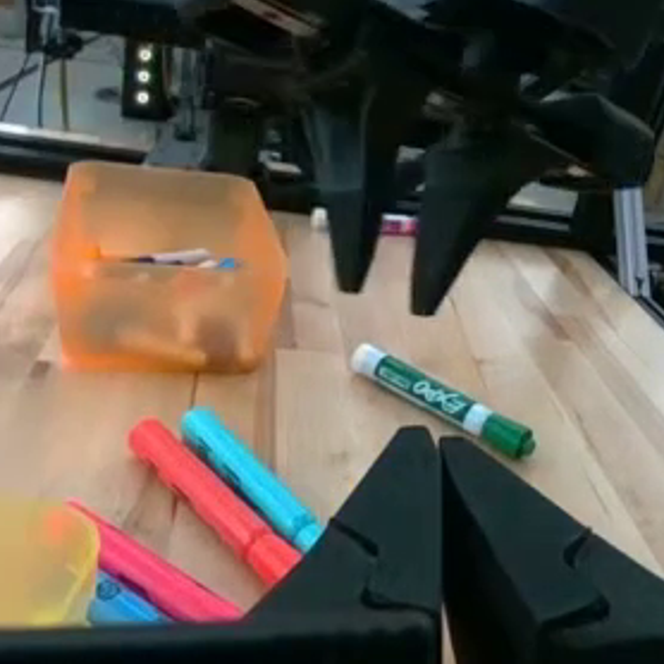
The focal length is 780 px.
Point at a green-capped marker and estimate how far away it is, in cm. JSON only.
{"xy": [502, 433], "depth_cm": 42.1}
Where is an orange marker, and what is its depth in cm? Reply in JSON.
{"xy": [268, 555], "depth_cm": 30.8}
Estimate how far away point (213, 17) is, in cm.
25.6
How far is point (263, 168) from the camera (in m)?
0.742
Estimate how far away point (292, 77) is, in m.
0.274
